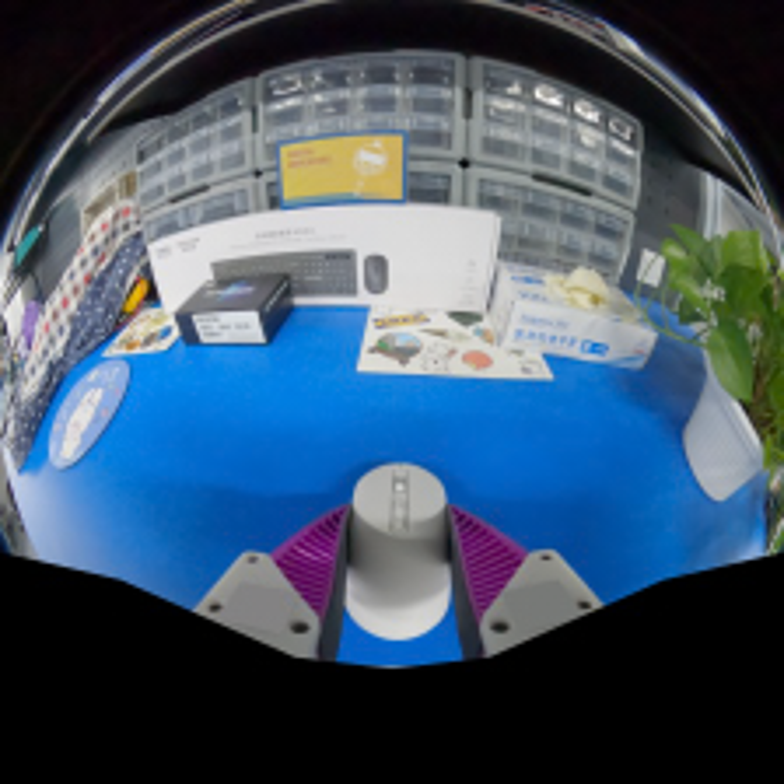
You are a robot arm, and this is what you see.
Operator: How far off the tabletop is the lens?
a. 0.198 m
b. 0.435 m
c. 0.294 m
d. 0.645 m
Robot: a
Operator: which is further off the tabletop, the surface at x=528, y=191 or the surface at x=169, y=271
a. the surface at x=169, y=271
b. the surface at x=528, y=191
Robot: b
